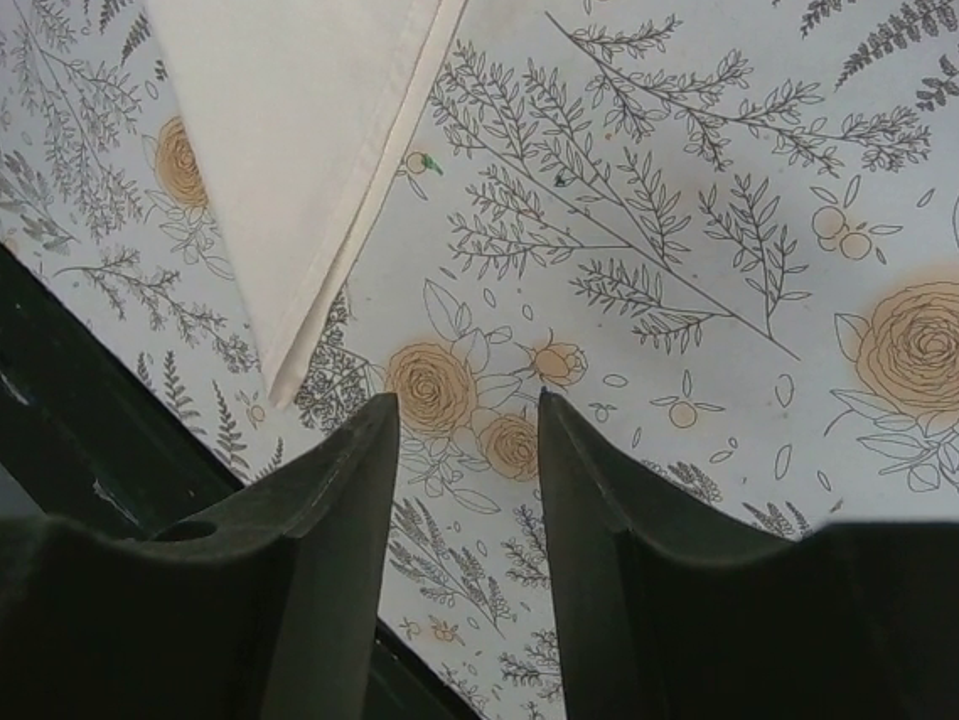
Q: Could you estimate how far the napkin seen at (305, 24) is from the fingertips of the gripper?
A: Estimated at 18.2 cm.
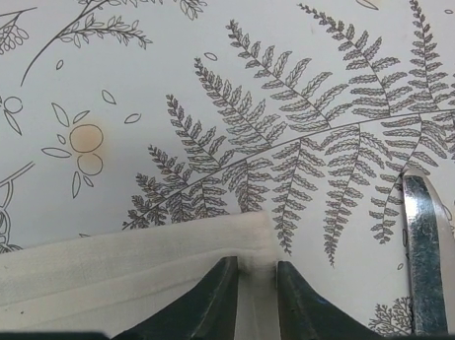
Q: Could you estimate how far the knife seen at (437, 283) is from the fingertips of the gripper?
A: Estimated at 7.3 cm.
